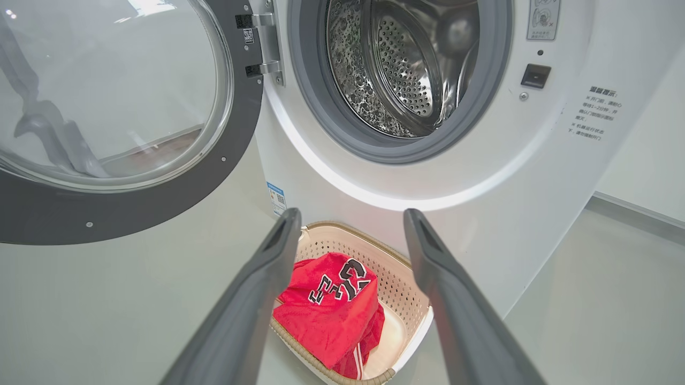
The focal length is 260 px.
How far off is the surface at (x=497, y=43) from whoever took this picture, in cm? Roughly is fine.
26
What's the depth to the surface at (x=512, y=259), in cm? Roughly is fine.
35
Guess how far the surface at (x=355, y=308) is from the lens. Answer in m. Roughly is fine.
0.40
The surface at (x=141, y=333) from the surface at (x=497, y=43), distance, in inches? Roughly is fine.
29
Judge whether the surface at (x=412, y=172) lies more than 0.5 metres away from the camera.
No.
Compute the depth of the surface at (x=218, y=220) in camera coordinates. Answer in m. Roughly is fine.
0.78
